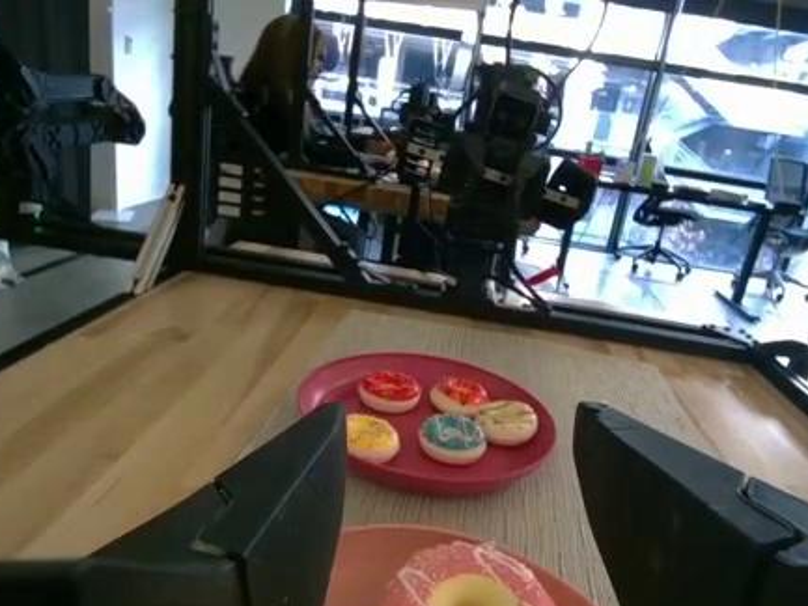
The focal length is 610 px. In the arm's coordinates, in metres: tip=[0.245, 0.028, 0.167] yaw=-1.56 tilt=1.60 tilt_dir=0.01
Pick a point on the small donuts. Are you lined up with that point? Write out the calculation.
Small donuts: pixel (452, 435)
Going straight down, the gripper lands: below the image
Gap right in the image ≈ 0.032 m
Gap up in the image ≈ 0.296 m
Image right, in the arm's axes = (cos(yaw), sin(yaw)) = (cos(-1.56), sin(-1.56)) = (0.011, -1.000)
Image up, in the arm's axes = (-sin(yaw), cos(yaw)) = (1.000, 0.011)
Move = gap right * image right + gap up * image up = 0.032 * (0.011, -1.000) + 0.296 * (1.000, 0.011) = (0.296, -0.029) m
Goal = tip + move = (0.245, 0.028) + (0.296, -0.029) = (0.541, -0.001) m
Distance to move = sqrt(0.296^2 + (-0.029)^2) = 0.297 m
Lined up (within 0.02 m)? 0.297 >= 0.02, so no
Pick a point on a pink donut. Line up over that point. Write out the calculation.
Pink donut: pixel (467, 599)
Going straight down, the gripper lands: below the image
Gap right in the image ≈ 0.029 m
Gap up in the image ≈ 0.125 m
Image right, in the arm's axes = (cos(yaw), sin(yaw)) = (cos(-1.56), sin(-1.56)) = (0.011, -1.000)
Image up, in the arm's axes = (-sin(yaw), cos(yaw)) = (1.000, 0.011)
Move = gap right * image right + gap up * image up = 0.029 * (0.011, -1.000) + 0.125 * (1.000, 0.011) = (0.125, -0.028) m
Goal = tip + move = (0.245, 0.028) + (0.125, -0.028) = (0.370, 0.000) m
Distance to move = sqrt(0.125^2 + (-0.028)^2) = 0.128 m
Lined up before moving (within 0.02 m)? 0.128 >= 0.02, so no
